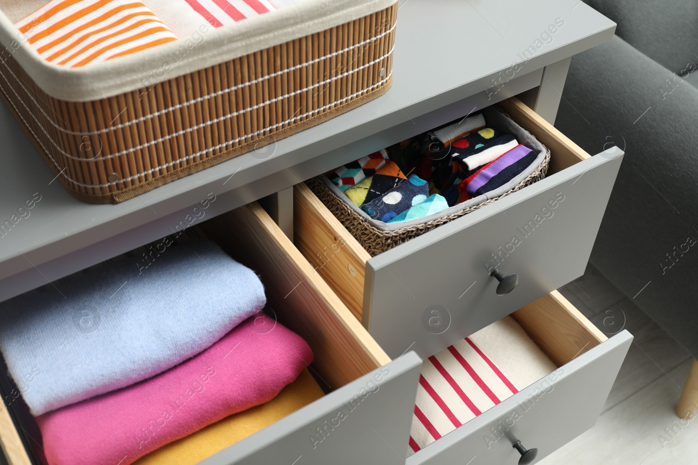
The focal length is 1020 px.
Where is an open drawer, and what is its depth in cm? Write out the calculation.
Location: (467, 251)
Edges: (341, 298), (612, 187)
Apparent size = √((612 − 341)² + (298 − 187)²) = 293 px
Physical size ≈ 34.8 cm
Depth = focal length × physical size ÷ apparent size = 1020 × 34.8 ÷ 293 = 121.1 cm
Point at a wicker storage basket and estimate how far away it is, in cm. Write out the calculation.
Location: (414, 230)
Edges: (345, 226), (548, 163)
Apparent size = √((548 − 345)² + (226 − 163)²) = 213 px
Physical size ≈ 25.1 cm
Depth = focal length × physical size ÷ apparent size = 1020 × 25.1 ÷ 213 = 120.2 cm
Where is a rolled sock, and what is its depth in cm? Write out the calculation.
Location: (501, 168)
Edges: (467, 191), (532, 151)
Apparent size = √((532 − 467)² + (191 − 151)²) = 76 px
Physical size ≈ 9.6 cm
Depth = focal length × physical size ÷ apparent size = 1020 × 9.6 ÷ 76 = 128.8 cm
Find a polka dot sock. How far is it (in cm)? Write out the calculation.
Location: (398, 199)
Edges: (368, 215), (427, 184)
Apparent size = √((427 − 368)² + (215 − 184)²) = 67 px
Physical size ≈ 8.1 cm
Depth = focal length × physical size ÷ apparent size = 1020 × 8.1 ÷ 67 = 123.3 cm
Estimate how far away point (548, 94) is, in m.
1.349
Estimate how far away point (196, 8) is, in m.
1.128
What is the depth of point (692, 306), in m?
1.508
